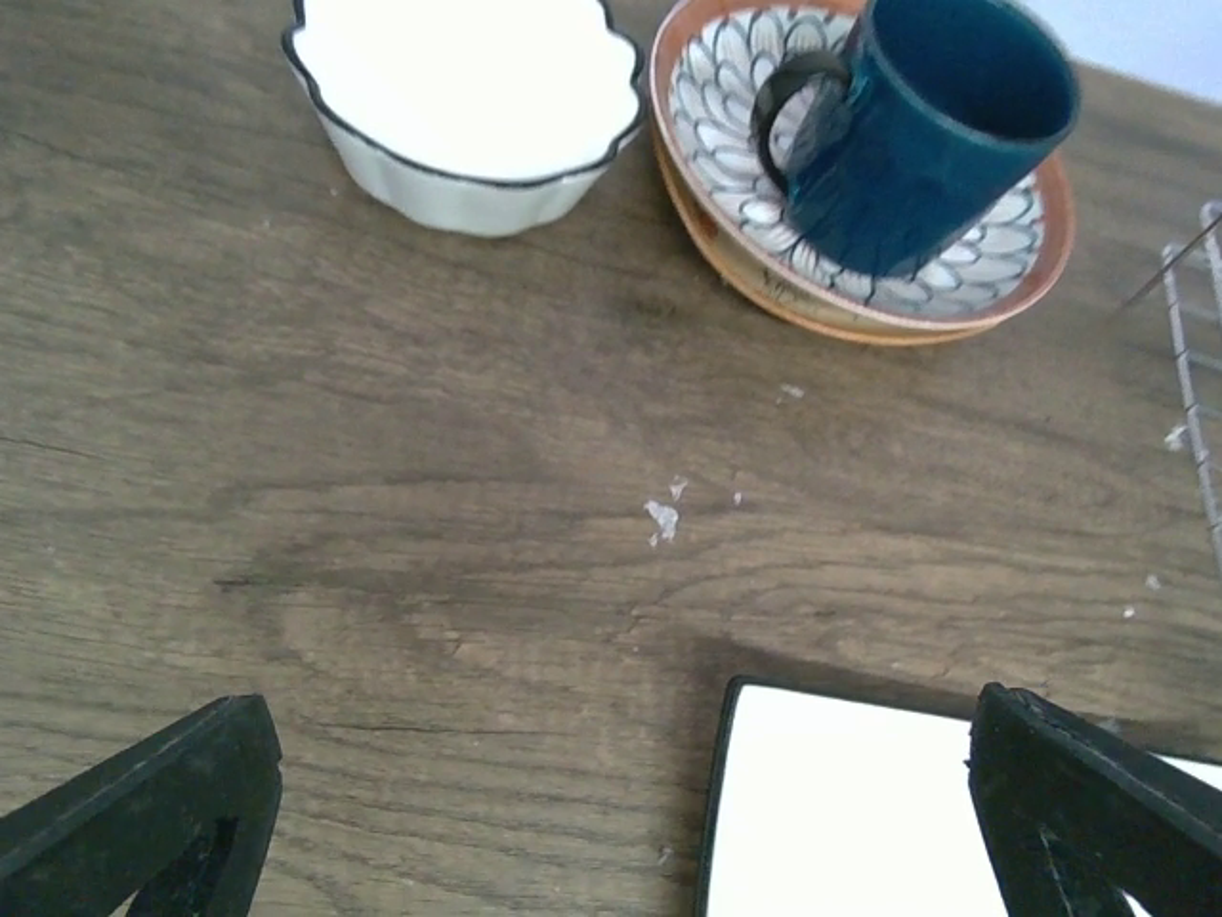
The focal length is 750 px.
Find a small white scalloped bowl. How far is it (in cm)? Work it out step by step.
Location: (478, 182)
Opposite edges: (319, 118), (642, 118)
Apparent span = 642 - 319 = 323 px
True span ~ 12.3 cm
Distance from the camera = focal length * true span / apparent span = 750 * 12.3 / 323 = 28.6 cm
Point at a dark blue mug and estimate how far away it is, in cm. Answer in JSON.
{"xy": [930, 144], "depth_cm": 26.0}
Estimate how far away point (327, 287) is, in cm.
28.7
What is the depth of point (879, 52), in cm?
25.5
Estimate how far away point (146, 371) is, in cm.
25.7
